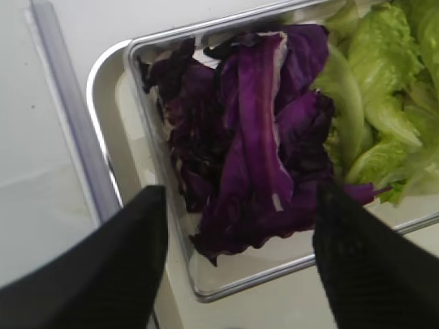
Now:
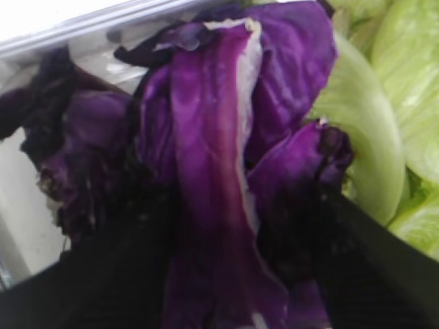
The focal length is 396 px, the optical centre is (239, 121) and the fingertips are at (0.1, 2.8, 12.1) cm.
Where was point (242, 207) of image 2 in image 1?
[271, 128]
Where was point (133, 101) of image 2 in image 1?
[216, 73]
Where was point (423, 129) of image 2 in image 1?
[376, 96]
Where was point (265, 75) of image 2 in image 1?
[288, 62]
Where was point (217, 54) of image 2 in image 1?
[263, 48]
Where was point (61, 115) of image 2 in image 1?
[181, 76]
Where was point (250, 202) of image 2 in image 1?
[276, 129]
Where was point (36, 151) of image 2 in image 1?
[165, 96]
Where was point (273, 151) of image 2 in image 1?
[289, 105]
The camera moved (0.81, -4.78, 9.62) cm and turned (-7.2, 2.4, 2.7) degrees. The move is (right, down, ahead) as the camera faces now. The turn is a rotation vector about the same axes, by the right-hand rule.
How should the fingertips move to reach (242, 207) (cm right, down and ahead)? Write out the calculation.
In image 1: (271, 128)
Lens distortion: small
Without the rotation = (271, 128) rotated by (7.2, -2.4, -2.7) degrees = (254, 77)
Parallax in y = 77 - 207 = -130 px
Pixels from centre = 77 - 121 = -44 px
Depth = (focal length · move down - pixels from centre · move ahead) / parallax = (396 · (-4.78) - (-44) · 9.62) / (-130) = (-1892.88 - (-423.28)) / (-130) = -1469.6 / (-130) = 11.3 cm
Right of the camera = (x - centre x) · depth / focal length = (242 - 239) · 11.3 / 396 = 0.1 cm
Down from the camera = (y - centre y) · depth / focal length = (207 - 121) · 11.3 / 396 = 2.5 cm
Offset = (right, down, depth) - fingertips = (0.1, 2.5, 11.3) - (0.1, 2.8, 12.1) = (0.0, -0.3, -0.8) cm
Between the fingers? yes
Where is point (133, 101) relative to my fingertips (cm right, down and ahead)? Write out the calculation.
In image 1: (216, 73)
Lens distortion: small
Without the rotation = (216, 73) rotated by (7.2, -2.4, -2.7) degrees = (195, 23)
Parallax in y = 23 - 101 = -78 px
Pixels from centre = 23 - 121 = -98 px
Depth = (focal length · move down - pixels from centre · move ahead) / parallax = (396 · (-4.78) - (-98) · 9.62) / (-78) = (-1892.88 - (-942.76)) / (-78) = -950.12 / (-78) = 12.2 cm
Right of the camera = (x - centre x) · depth / focal length = (133 - 239) · 12.2 / 396 = -3.3 cm
Down from the camera = (y - centre y) · depth / focal length = (101 - 121) · 12.2 / 396 = -0.6 cm
Offset = (right, down, depth) - fingertips = (-3.3, -0.6, 12.2) - (0.1, 2.8, 12.1) = (-3.4, -3.4, 0.1) cm
Between the fingers? no
